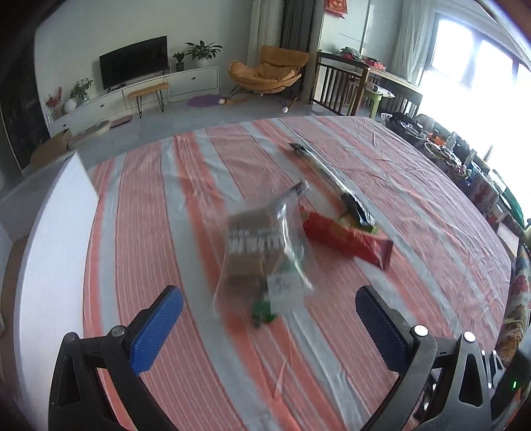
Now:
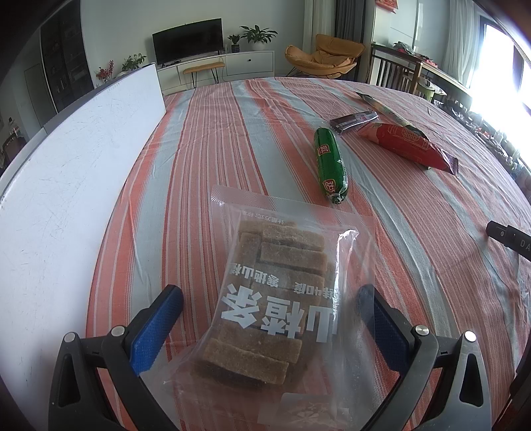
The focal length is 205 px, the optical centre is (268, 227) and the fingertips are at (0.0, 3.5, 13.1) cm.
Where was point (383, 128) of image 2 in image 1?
[310, 221]
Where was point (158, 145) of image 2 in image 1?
[98, 259]
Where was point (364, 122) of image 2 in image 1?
[292, 204]
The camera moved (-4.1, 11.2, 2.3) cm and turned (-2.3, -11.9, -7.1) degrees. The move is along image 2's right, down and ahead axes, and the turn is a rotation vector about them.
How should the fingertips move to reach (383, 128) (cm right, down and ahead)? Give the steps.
Match in image 1: (310, 221)
Lens distortion: too large to triangulate
Depth ≈ 19.5 cm
Right of the camera ≈ 13.7 cm
Down from the camera ≈ -11.9 cm
Offset = (right, down, depth) - fingertips = (13.7, -11.9, 19.5) - (0.0, 3.5, 13.1) = (13.7, -15.4, 6.4) cm
Is that point where the fingertips would close? no
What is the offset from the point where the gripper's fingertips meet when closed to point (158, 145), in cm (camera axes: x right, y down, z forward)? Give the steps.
Match in image 1: (98, 259)
Lens distortion: too large to triangulate
Depth ≈ 21.7 cm
Right of the camera ≈ -13.9 cm
Down from the camera ≈ -10.4 cm
Offset = (right, down, depth) - fingertips = (-13.9, -10.4, 21.7) - (0.0, 3.5, 13.1) = (-13.9, -13.9, 8.6) cm
Is that point where the fingertips would close? no
